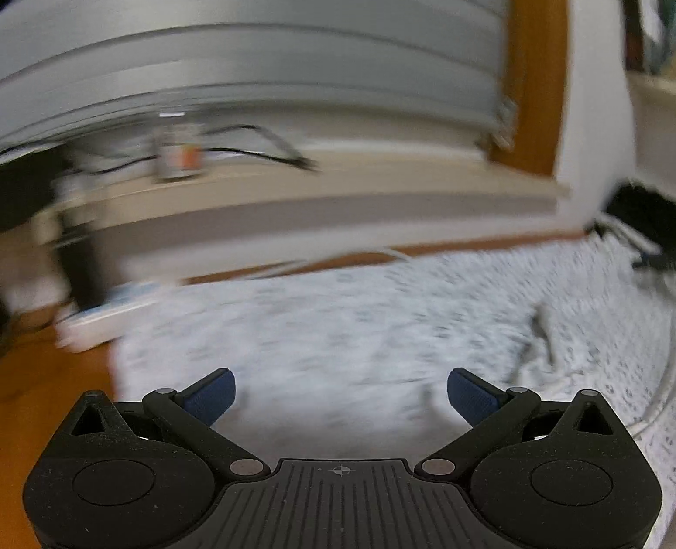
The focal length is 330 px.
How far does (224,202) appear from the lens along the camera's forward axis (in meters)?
0.27

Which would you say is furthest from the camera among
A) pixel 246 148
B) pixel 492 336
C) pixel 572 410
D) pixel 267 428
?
pixel 246 148

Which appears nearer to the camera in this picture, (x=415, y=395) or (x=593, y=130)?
(x=415, y=395)

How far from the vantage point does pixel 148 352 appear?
19.7cm

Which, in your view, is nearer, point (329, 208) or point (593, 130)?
point (329, 208)

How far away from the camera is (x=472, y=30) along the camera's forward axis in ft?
1.24

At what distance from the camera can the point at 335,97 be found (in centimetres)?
36.2

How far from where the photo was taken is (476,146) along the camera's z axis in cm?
51.8

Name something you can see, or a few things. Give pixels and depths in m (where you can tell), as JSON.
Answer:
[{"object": "orange-brown wooden table", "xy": [34, 378]}, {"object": "small jar", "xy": [178, 155], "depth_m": 0.244}, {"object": "black cable", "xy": [270, 157]}]

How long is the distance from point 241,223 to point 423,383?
242mm

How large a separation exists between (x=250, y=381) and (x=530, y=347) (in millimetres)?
215

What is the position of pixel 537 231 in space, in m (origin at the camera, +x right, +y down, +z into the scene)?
(0.382, -0.087, 0.541)

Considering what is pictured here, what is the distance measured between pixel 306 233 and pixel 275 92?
0.17m

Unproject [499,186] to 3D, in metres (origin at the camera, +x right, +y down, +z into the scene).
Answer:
(0.220, -0.122, 0.397)

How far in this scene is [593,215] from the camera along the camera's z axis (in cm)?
61.9

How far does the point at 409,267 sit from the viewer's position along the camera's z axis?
345 millimetres

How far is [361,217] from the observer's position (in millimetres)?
387
